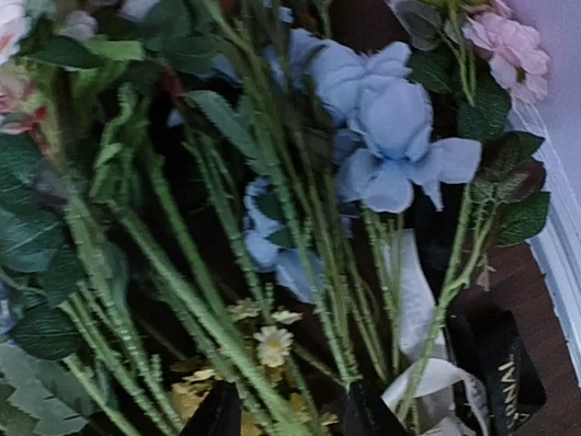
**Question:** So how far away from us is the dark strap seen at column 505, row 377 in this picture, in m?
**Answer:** 0.165

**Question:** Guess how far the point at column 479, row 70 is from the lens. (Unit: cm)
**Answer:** 19.7

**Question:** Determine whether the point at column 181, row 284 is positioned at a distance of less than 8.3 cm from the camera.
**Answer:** No

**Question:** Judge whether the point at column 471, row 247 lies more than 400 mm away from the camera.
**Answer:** No

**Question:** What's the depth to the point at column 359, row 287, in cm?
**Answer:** 19.6

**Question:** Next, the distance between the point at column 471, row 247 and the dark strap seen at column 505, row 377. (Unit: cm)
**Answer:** 7.5

